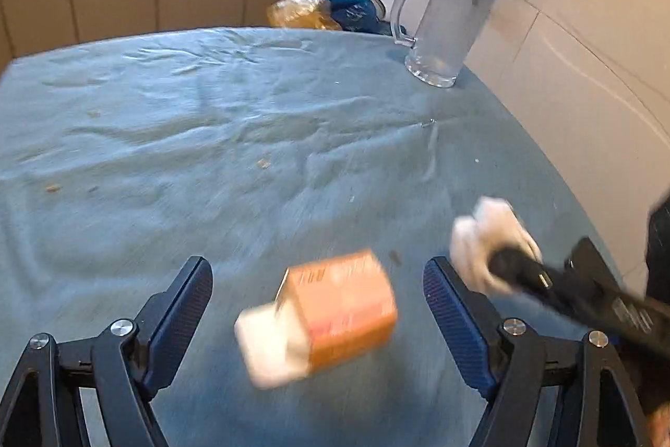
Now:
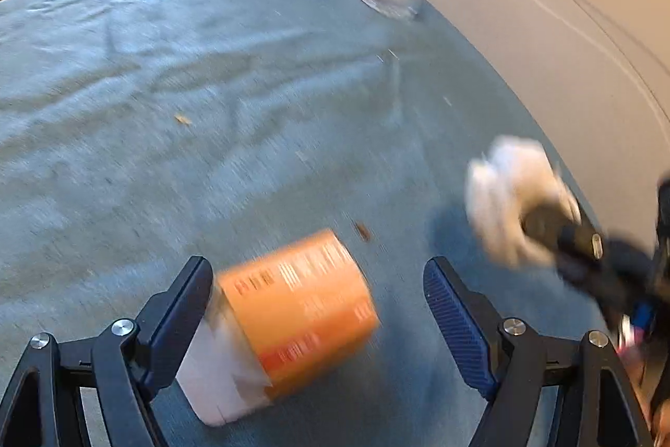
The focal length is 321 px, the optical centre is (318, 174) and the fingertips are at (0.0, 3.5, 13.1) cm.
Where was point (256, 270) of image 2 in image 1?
[312, 268]
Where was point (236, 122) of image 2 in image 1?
[303, 169]
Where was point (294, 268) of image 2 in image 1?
[340, 271]
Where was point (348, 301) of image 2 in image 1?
[377, 299]
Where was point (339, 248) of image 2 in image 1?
[375, 263]
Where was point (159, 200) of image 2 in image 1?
[243, 219]
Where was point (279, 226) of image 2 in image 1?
[332, 246]
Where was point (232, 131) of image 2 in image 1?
[300, 176]
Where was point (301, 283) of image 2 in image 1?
[343, 281]
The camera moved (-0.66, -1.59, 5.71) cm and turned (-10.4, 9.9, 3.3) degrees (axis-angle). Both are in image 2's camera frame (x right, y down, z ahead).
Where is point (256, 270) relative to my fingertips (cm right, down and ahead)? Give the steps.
In image 1: (312, 268)
Lens distortion: small
Without the rotation = (312, 268) rotated by (10.4, -9.9, -3.3) degrees = (261, 210)
Shift in y = 210 − 270 = -60 px
Pixels from centre = 210 − 174 = 36 px
Depth = (focal length × move down − pixels from centre × move ahead) / shift = (321 × (-1.59) − 36 × 5.71) / (-60) = (-510.39 − 205.56) / (-60) = -715.95 / (-60) = 11.9 cm
Right of the camera ≈ -2.4 cm
Down from the camera ≈ 3.7 cm
Offset = (right, down, depth) − fingertips = (-2.4, 3.7, 11.9) − (0.0, 3.5, 13.1) = (-2.4, 0.2, -1.2) cm
Would the fingertips close on that exact spot? maybe
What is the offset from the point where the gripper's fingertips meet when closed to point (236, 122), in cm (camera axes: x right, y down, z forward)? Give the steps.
In image 1: (303, 169)
Lens distortion: too large to triangulate
Estimated depth ≈ 18.4 cm
Right of the camera ≈ -4.9 cm
Down from the camera ≈ -3.1 cm
Offset = (right, down, depth) − fingertips = (-4.9, -3.1, 18.4) − (0.0, 3.5, 13.1) = (-4.9, -6.6, 5.3) cm
Would the fingertips close on that exact spot? no
